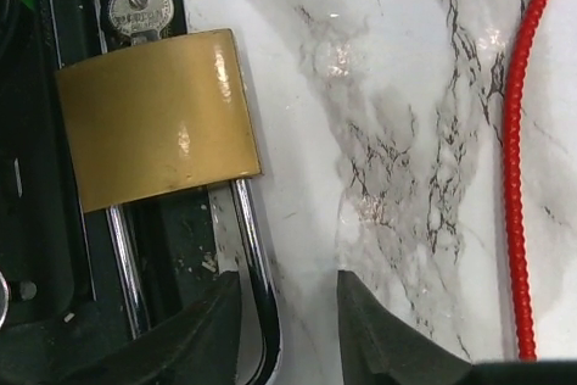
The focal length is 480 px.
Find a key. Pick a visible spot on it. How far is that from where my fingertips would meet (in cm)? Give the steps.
Where the fingertips would meet: pixel (289, 284), depth ≈ 14.9 cm
Key: pixel (141, 7), depth ≈ 14.8 cm
Forward = object depth - fingertip depth = 14.8 - 14.9 = -0.1 cm
Right of the fingertips ≈ -4.6 cm
Down from the fingertips ≈ -8.6 cm
Straight-line distance = sqrt(forward^2 + right^2 + down^2) = sqrt((-0.1)^2 + (-4.6)^2 + (-8.6)^2) = 9.8 cm
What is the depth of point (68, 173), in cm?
14.8
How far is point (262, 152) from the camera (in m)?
0.156
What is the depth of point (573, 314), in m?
0.160
